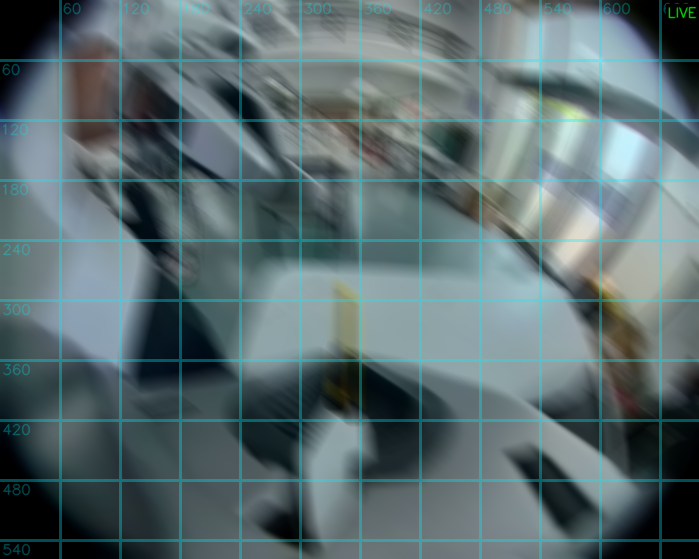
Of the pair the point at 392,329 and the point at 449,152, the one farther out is the point at 449,152.
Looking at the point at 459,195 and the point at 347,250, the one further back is the point at 459,195.
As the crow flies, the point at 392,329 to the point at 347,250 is 1.4 m.
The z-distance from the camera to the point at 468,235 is 1.9 m.
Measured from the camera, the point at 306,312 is 0.2 m away.
